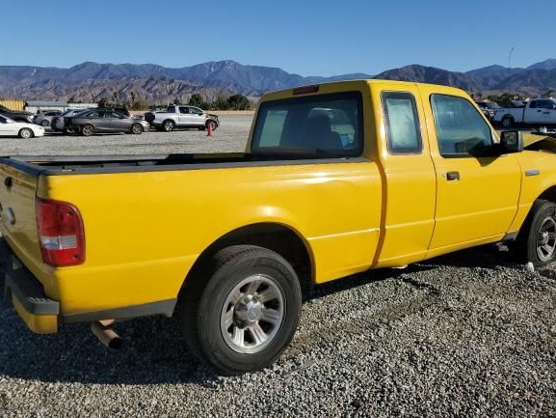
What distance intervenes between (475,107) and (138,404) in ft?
12.6

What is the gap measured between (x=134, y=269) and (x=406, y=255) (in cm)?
225

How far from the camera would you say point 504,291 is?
4.53 m

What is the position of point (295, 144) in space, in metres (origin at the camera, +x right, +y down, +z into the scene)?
(0.16, -0.60, 4.44)

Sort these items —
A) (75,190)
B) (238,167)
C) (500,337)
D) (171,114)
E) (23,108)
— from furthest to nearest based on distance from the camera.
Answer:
(23,108), (171,114), (500,337), (238,167), (75,190)

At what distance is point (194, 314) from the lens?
112 inches

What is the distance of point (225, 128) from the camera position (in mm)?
32340

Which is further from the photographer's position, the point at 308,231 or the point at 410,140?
the point at 410,140

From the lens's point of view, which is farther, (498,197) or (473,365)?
(498,197)

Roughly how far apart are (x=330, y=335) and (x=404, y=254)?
905mm

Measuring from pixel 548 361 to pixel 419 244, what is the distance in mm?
1223

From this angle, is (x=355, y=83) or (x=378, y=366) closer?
(x=378, y=366)

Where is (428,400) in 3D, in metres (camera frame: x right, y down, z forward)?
(0.88, 1.12, 2.81)

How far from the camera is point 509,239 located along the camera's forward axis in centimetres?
490

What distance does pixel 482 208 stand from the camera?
170 inches

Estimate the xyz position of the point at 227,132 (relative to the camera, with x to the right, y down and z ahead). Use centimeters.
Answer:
(-297, -453, 2839)

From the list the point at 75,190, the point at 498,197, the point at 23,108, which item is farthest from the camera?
the point at 23,108

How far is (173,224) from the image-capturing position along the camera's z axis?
269 cm

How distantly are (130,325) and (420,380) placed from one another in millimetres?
2221

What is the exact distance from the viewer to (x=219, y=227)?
2859 millimetres

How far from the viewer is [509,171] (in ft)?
14.9

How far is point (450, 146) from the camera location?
4.20m

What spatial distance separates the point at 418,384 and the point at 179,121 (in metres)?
29.0
